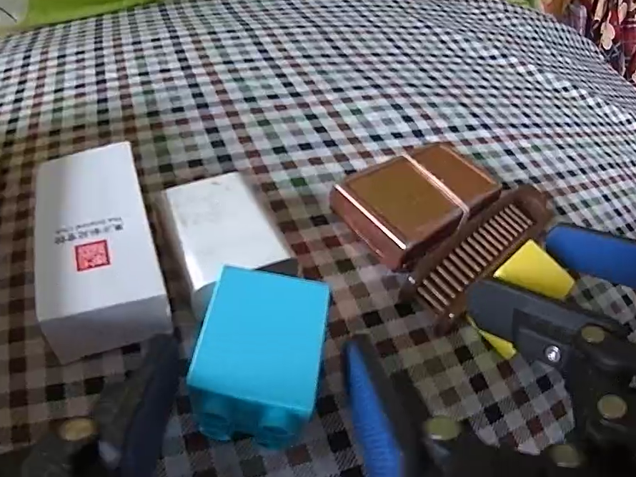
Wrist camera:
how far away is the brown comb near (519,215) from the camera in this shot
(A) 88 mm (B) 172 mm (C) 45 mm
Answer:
(B)
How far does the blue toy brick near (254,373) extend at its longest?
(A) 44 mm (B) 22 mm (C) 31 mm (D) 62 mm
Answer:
(A)
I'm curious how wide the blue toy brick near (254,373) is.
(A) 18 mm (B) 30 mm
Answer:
(B)
